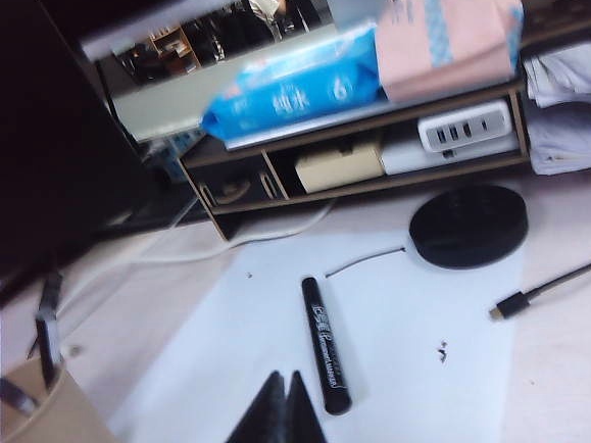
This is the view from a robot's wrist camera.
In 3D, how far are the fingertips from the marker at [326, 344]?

258 millimetres

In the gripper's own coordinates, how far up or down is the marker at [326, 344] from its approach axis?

191 millimetres down

